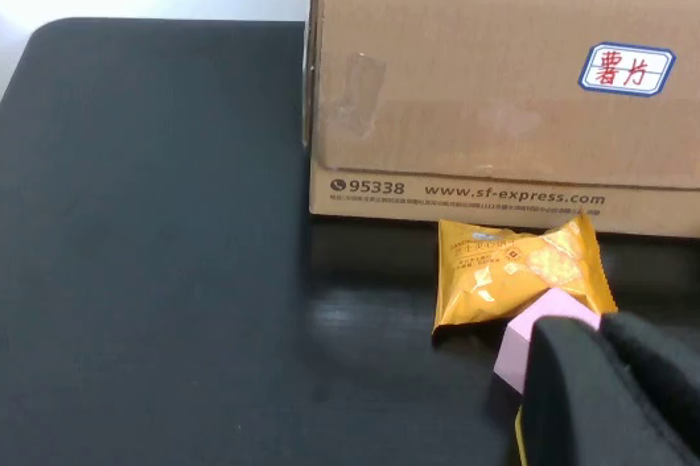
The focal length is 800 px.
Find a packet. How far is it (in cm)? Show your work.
Pixel: (495, 272)
Endpoints: (438, 275), (600, 259)
Span in pixels = sqrt((600 - 438)^2 + (275 - 259)^2) = 163 px
True span: about 7.4 cm
Depth = focal length * true span / span in pixels = 800 * 7.4 / 163 = 36.3 cm
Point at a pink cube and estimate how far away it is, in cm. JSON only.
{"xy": [556, 302], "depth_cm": 35.7}
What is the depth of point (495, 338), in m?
0.376
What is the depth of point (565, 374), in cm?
9.3
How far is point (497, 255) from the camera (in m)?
0.383
